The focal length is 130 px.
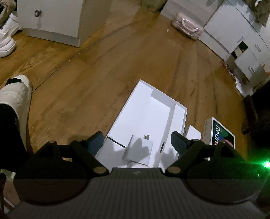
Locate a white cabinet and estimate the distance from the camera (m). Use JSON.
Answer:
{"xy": [56, 20], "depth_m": 0.260}

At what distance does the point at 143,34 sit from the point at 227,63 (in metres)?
1.001

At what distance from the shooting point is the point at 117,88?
1.130 ft

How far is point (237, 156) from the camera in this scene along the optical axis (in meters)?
0.062

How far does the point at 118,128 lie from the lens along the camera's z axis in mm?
257

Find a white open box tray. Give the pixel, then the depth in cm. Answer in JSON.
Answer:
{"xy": [145, 117], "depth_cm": 32.6}

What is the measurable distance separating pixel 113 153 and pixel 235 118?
68.5 cm

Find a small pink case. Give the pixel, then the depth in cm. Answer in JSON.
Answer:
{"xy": [187, 25], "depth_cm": 78.4}

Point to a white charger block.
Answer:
(138, 151)

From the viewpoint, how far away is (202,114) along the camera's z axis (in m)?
0.433

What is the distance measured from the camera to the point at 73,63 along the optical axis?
332 mm

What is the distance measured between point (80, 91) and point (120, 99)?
10.5cm

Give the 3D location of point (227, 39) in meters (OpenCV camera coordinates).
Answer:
(0.854, -0.626, 0.835)

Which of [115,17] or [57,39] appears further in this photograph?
[115,17]

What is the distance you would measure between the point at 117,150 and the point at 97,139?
120mm

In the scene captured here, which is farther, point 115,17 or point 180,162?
point 115,17

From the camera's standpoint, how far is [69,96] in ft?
0.920

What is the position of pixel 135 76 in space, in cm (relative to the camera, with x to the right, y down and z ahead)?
(-0.2, -9.7, 39.7)

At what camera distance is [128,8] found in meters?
0.773

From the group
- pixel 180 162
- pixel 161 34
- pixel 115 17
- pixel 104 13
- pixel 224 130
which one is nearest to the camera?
pixel 180 162

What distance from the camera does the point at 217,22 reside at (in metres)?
0.773
